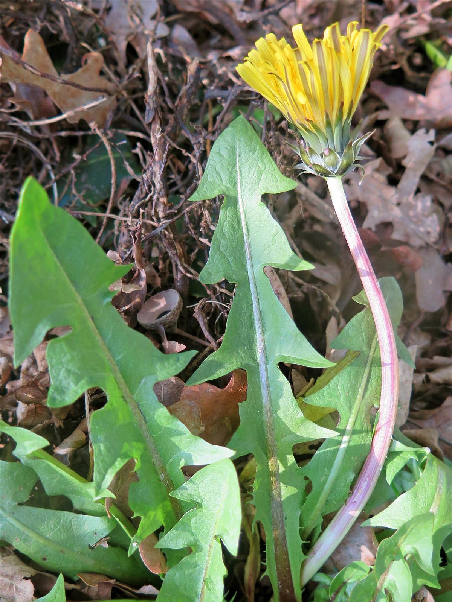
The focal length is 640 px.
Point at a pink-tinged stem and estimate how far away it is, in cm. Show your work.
Location: (385, 394)
Endpoints: (304, 584), (340, 180)
Size in the image = sqrt((340 - 304)**2 + (584 - 180)**2) = 406 px
Physical size ~ 9.7 cm
Depth = focal length * physical size / size in the image = 640 * 9.7 / 406 = 15.3 cm
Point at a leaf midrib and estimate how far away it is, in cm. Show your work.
Location: (268, 405)
Endpoints: (235, 145), (293, 596)
Size in the image = sqrt((293 - 235)**2 + (596 - 145)**2) = 455 px
Physical size ~ 11.1 cm
Depth = focal length * physical size / size in the image = 640 * 11.1 / 455 = 15.6 cm
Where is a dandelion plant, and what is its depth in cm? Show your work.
Location: (330, 156)
Endpoints: (300, 26), (317, 569)
Size in the image = sqrt((317 - 300)**2 + (569 - 26)**2) = 543 px
Physical size ~ 12.7 cm
Depth = focal length * physical size / size in the image = 640 * 12.7 / 543 = 15.0 cm
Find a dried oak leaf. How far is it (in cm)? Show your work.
Location: (394, 204)
Endpoints: (352, 172), (435, 240)
Size in the image = sqrt((435 - 352)**2 + (240 - 172)**2) = 107 px
Physical size ~ 3.6 cm
Depth = focal length * physical size / size in the image = 640 * 3.6 / 107 = 21.5 cm
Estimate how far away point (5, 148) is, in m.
0.206
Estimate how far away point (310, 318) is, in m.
0.194
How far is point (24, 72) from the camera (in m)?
0.191
